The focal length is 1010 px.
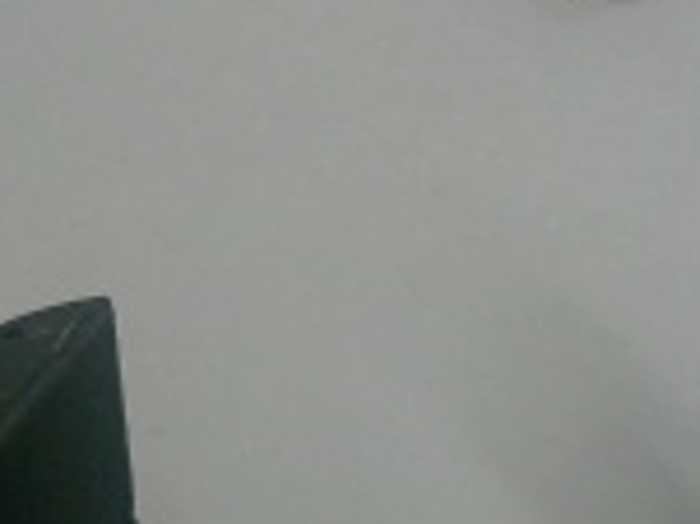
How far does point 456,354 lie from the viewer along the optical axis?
6.71 inches

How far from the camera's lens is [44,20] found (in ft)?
0.894

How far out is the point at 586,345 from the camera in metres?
0.162

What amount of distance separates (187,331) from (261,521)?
0.147ft

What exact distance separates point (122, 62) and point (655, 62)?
12.7 centimetres

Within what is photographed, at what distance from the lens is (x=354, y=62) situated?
21.9cm

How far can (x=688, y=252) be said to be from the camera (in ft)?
0.538

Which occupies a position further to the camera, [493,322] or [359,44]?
[359,44]

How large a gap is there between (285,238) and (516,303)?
0.051m

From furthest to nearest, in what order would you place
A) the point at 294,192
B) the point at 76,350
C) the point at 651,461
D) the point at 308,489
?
the point at 294,192 > the point at 308,489 > the point at 651,461 > the point at 76,350

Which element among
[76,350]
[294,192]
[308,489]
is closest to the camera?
[76,350]

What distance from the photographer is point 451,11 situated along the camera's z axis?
8.54 inches

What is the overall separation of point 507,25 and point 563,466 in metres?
0.097

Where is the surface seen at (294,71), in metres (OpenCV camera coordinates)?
(-0.012, -0.041, 0.225)

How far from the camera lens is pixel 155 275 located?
0.208 metres

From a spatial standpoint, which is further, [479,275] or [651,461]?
[479,275]

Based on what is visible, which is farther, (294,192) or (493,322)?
(294,192)

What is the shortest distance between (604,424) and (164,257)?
99 mm

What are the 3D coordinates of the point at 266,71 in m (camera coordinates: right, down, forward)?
(-0.018, -0.041, 0.229)

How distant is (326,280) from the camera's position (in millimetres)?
190

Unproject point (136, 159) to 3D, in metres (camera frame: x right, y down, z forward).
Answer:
(-0.046, -0.022, 0.229)

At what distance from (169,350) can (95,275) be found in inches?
1.16

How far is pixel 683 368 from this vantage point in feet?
0.503
